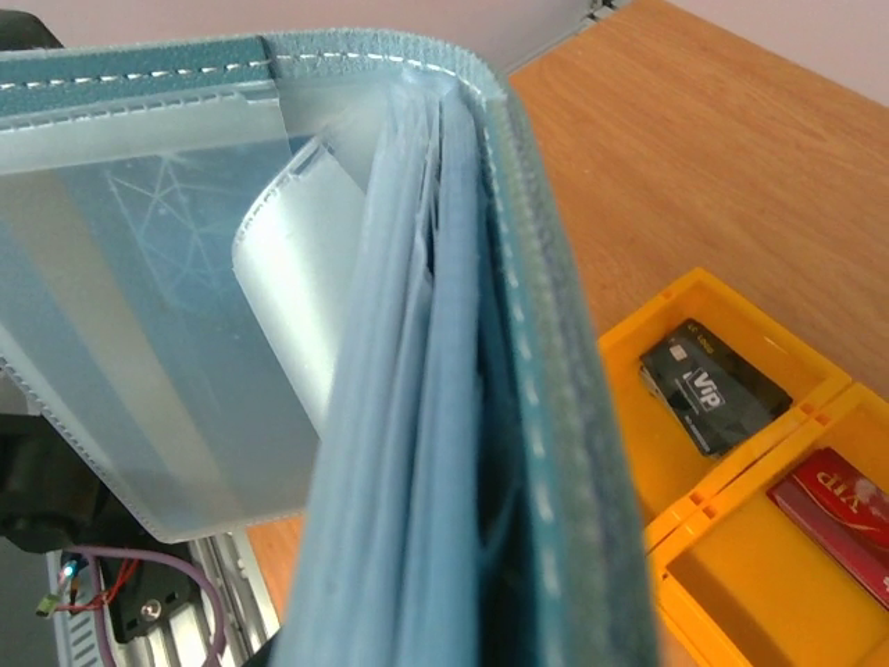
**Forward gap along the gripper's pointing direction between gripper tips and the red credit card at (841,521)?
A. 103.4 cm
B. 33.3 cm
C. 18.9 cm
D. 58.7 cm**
C

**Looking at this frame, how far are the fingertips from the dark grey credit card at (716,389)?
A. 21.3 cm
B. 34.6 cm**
B

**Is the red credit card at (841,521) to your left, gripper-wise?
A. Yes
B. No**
B

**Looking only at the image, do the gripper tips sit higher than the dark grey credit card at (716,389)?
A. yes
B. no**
B

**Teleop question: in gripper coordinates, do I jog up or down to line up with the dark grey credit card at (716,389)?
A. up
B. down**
B

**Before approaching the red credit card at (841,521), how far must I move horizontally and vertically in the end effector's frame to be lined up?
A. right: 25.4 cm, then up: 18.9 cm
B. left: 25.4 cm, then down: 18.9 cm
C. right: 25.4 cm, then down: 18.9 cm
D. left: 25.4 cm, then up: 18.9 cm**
C

